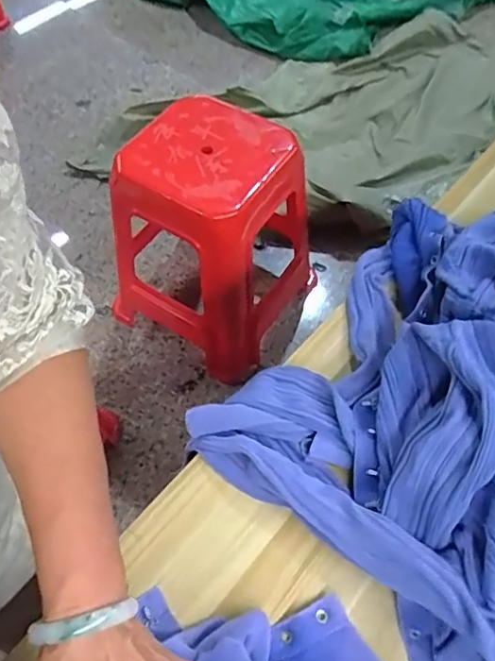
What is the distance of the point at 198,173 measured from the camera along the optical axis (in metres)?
1.102

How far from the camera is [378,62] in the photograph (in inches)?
85.00

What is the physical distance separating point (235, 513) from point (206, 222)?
651 mm

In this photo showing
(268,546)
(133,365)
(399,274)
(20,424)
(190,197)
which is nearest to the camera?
(20,424)

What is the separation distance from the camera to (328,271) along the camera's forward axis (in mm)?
1596

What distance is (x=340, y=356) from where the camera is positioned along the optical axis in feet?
2.129

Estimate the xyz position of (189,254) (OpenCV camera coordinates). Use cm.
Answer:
(-16.3, -21.4, 159.3)

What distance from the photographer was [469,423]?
0.486m

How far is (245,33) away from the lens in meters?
2.237

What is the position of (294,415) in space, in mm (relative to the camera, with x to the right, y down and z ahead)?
(47, 85, 570)

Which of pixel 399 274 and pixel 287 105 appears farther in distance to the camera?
pixel 287 105

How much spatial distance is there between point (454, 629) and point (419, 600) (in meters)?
0.032

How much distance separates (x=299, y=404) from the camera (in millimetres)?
582

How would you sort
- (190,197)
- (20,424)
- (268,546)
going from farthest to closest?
(190,197) > (268,546) > (20,424)

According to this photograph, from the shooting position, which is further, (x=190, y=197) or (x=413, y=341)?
(x=190, y=197)

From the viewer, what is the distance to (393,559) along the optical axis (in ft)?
1.561

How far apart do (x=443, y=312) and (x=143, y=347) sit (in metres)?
0.988

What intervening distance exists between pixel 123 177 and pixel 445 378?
81.6cm

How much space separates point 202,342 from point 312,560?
2.754ft

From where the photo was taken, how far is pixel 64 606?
1.183 ft

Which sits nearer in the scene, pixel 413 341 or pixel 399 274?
pixel 413 341

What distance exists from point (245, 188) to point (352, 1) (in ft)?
5.109

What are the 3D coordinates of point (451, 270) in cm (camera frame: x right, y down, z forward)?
(21.9, -6.4, 60.7)
